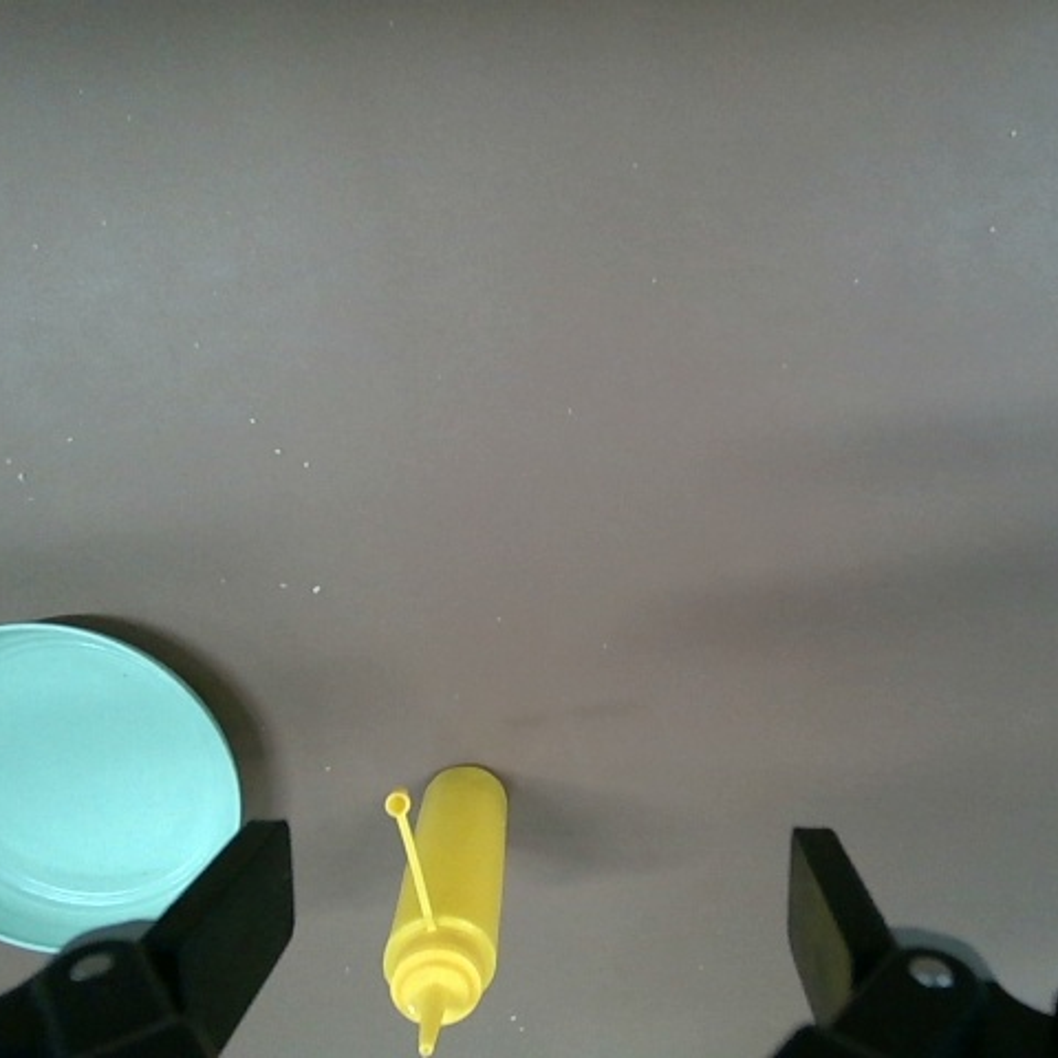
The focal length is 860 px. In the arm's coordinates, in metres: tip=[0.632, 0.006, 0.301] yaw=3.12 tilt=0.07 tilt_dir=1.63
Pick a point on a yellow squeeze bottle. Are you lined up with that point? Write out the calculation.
Yellow squeeze bottle: pixel (439, 953)
Where the gripper would land: (576, 538)
Gap right in the image ≈ -0.055 m
Gap up in the image ≈ -0.145 m
Image right, in the arm's axes = (cos(yaw), sin(yaw)) = (cos(3.12), sin(3.12)) = (-1.000, 0.022)
Image up, in the arm's axes = (-sin(yaw), cos(yaw)) = (-0.022, -1.000)
Move = gap right × image right + gap up × image up = -0.055 × (-1.000, 0.022) + (-0.145) × (-0.022, -1.000) = (0.058, 0.144) m
Goal = tip + move = (0.632, 0.006) + (0.058, 0.144) = (0.690, 0.150) m
Length of the move = √(0.058² + 0.144²) = 0.155 m
Lined up (within 0.02 m)? 0.155 ≥ 0.02, so no
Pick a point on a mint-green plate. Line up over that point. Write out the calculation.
Mint-green plate: pixel (67, 792)
Where the gripper would land: (576, 538)
Gap right in the image ≈ -0.293 m
Gap up in the image ≈ -0.145 m
Image right, in the arm's axes = (cos(yaw), sin(yaw)) = (cos(3.12), sin(3.12)) = (-1.000, 0.022)
Image up, in the arm's axes = (-sin(yaw), cos(yaw)) = (-0.022, -1.000)
Move = gap right × image right + gap up × image up = -0.293 × (-1.000, 0.022) + (-0.145) × (-0.022, -1.000) = (0.296, 0.139) m
Goal = tip + move = (0.632, 0.006) + (0.296, 0.139) = (0.928, 0.145) m
Length of the move = √(0.296² + 0.139²) = 0.327 m
Lined up before moving (within 0.02 m)? 0.327 ≥ 0.02, so no
